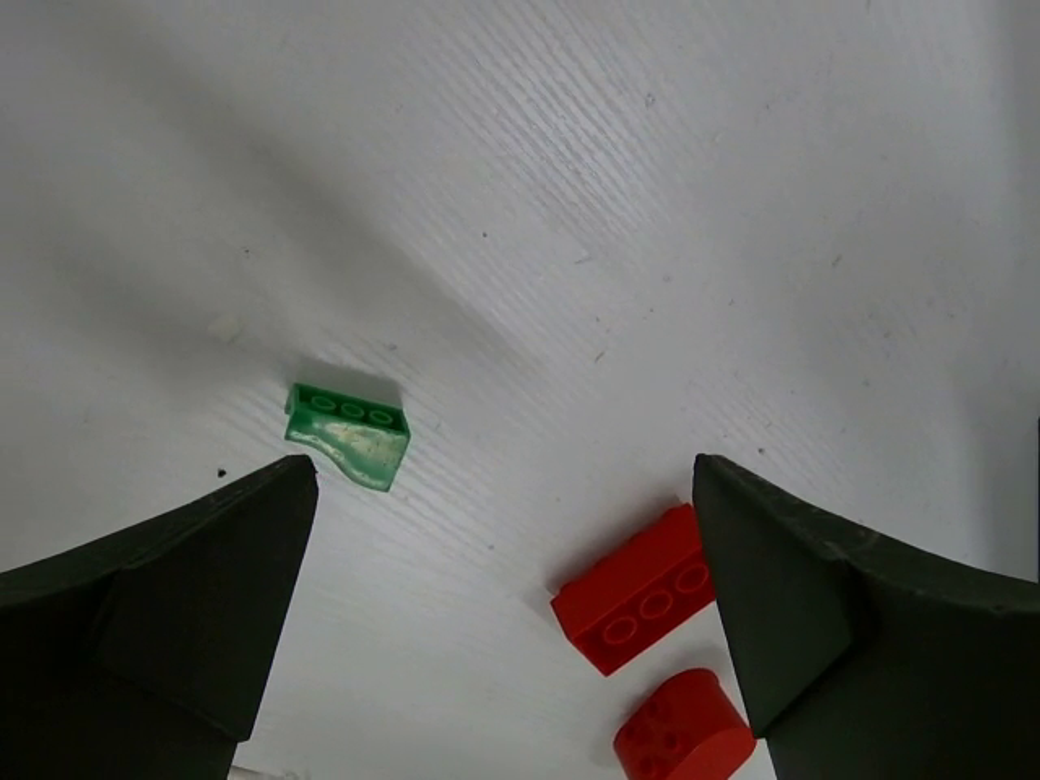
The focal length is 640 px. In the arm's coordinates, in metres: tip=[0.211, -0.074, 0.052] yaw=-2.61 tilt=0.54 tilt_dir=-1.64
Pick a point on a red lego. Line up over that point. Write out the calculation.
Red lego: pixel (652, 584)
Where the gripper would land: (455, 390)
Error right in the image ≈ 0.060 m
Error up in the image ≈ -0.074 m
Image right, in the arm's axes = (cos(yaw), sin(yaw)) = (cos(-2.61), sin(-2.61)) = (-0.862, -0.507)
Image up, in the arm's axes = (-sin(yaw), cos(yaw)) = (0.507, -0.862)
Move = error right × image right + error up × image up = 0.060 × (-0.862, -0.507) + (-0.074) × (0.507, -0.862) = (-0.089, 0.033) m
New position = tip + move = (0.211, -0.074) + (-0.089, 0.033) = (0.122, -0.041) m
Length of the move = √((-0.089)² + 0.033²) = 0.095 m
Lined up before the move (within 0.02 m)? 0.095 ≥ 0.02, so no
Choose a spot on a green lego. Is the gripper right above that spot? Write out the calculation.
Green lego: pixel (363, 434)
Where the gripper would land: (455, 390)
Error right in the image ≈ -0.028 m
Error up in the image ≈ -0.001 m
Image right, in the arm's axes = (cos(yaw), sin(yaw)) = (cos(-2.61), sin(-2.61)) = (-0.862, -0.507)
Image up, in the arm's axes = (-sin(yaw), cos(yaw)) = (0.507, -0.862)
Move = error right × image right + error up × image up = -0.028 × (-0.862, -0.507) + (-0.001) × (0.507, -0.862) = (0.024, 0.015) m
New position = tip + move = (0.211, -0.074) + (0.024, 0.015) = (0.235, -0.059) m
Length of the move = √(0.024² + 0.015²) = 0.028 m
Lined up (within 0.02 m)? 0.028 ≥ 0.02, so no
